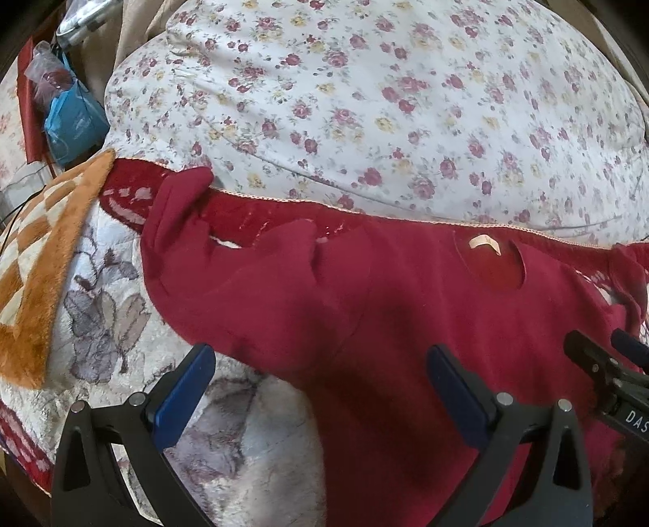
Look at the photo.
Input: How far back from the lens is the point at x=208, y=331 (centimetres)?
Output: Close to 15.2 centimetres.
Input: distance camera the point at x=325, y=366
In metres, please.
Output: I'd say 0.142 metres.
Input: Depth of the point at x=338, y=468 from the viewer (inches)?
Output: I'd estimate 4.3 inches.
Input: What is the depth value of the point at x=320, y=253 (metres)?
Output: Looks like 0.243 metres.
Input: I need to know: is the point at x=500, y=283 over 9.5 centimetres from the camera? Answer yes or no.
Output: Yes
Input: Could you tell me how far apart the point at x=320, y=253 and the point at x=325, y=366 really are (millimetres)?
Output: Best guess: 126 millimetres.
